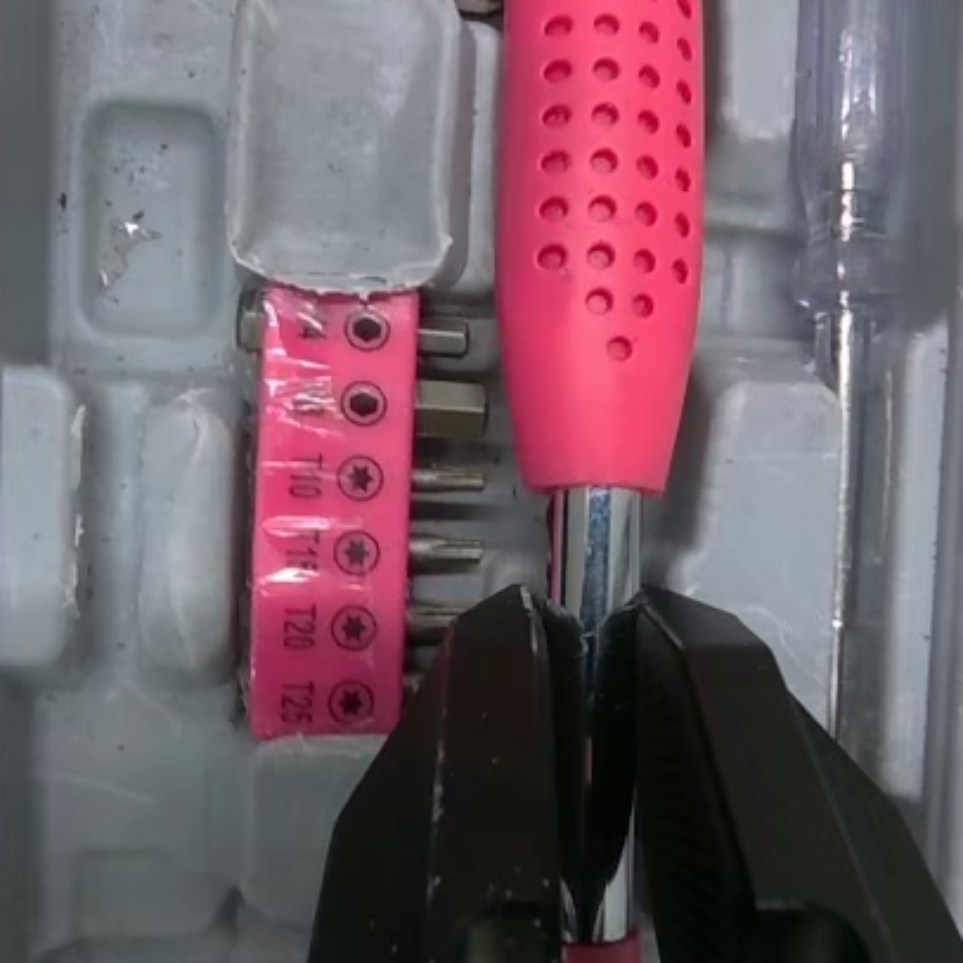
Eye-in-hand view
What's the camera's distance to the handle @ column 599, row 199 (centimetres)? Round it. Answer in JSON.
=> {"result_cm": 9}
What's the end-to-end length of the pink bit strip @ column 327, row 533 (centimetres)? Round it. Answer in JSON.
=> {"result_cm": 4}
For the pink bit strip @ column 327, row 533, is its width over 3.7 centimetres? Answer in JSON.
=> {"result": false}
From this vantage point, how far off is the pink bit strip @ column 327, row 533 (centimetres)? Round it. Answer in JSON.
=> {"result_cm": 9}
